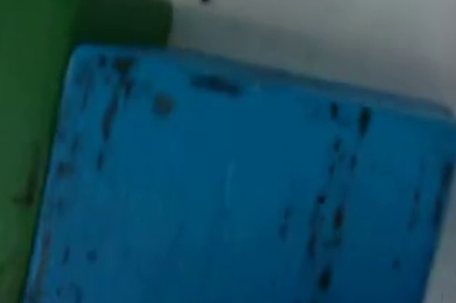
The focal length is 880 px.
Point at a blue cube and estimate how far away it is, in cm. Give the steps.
Pixel: (241, 219)
Edges: (41, 217), (424, 289)
Size in pixels = √((424 − 41)² + (289 − 217)²) = 390 px
True size ≈ 4.9 cm
Depth = focal length × true size ÷ size in pixels = 880 × 4.9 ÷ 390 = 11.1 cm
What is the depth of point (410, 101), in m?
0.14
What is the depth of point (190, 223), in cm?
11.2
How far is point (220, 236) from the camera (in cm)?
11.1
